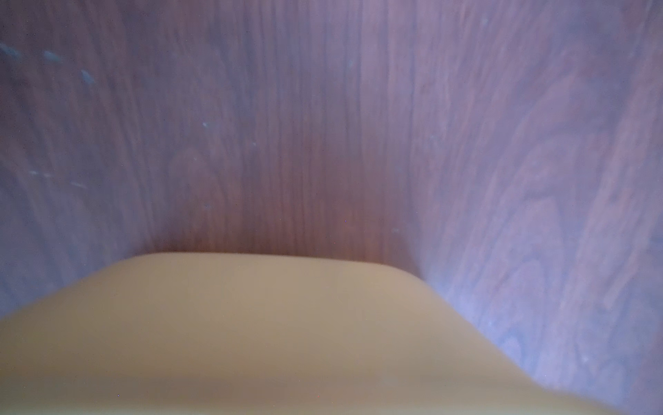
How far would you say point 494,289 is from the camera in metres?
0.10

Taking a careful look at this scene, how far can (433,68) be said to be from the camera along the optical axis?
0.252ft

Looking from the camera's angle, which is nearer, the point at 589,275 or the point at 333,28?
the point at 333,28

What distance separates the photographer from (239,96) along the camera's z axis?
0.247 feet

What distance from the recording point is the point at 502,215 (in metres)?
0.09

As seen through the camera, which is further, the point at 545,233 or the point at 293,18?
the point at 545,233

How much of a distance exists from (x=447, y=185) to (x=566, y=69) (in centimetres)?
5.3

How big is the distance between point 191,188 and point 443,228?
0.10 m

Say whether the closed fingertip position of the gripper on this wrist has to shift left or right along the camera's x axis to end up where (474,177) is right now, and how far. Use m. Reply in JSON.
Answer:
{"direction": "right", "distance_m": 0.056}

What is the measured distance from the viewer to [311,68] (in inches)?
2.94

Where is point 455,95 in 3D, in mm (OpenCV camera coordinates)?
(44, -37, 79)

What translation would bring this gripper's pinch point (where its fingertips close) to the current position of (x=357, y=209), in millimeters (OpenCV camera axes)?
(11, -51, -8)

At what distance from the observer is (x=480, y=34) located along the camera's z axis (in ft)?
0.25

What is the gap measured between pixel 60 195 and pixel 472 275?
0.517 feet

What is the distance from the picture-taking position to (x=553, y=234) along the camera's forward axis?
96mm

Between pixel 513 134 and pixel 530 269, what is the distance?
0.06 metres

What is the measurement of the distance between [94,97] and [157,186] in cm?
3.0

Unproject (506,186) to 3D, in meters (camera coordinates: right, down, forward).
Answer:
(0.069, -0.009, 0.089)

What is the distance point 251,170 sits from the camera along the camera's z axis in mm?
81

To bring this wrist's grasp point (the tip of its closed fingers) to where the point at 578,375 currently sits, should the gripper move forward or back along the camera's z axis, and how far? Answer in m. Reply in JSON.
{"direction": "forward", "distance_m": 0.022}

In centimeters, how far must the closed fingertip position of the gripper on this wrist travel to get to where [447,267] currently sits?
5.8

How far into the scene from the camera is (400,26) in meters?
0.07

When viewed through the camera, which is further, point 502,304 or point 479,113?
point 502,304

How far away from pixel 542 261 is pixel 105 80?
0.17 m

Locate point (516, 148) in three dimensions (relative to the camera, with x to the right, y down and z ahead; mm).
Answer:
(70, -22, 86)
